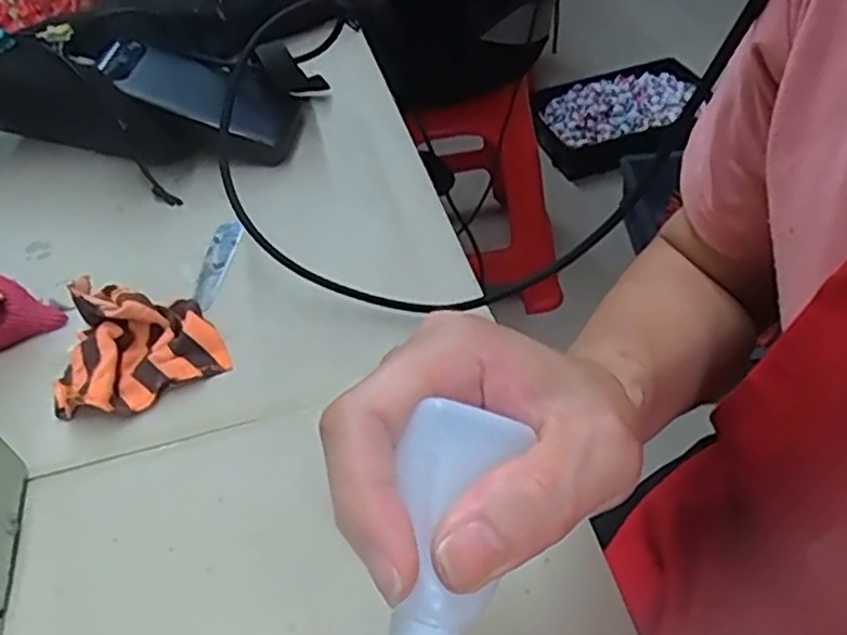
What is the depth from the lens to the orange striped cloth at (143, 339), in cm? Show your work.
Edge pixels: (65, 368), (232, 368)
True size across the line of sight ≈ 10.1 cm
Size in pixels = 232 - 65 = 167 px
Focal length ≈ 720 px
Distance from the camera = focal length × true size / size in pixels = 720 × 10.1 / 167 = 43.5 cm
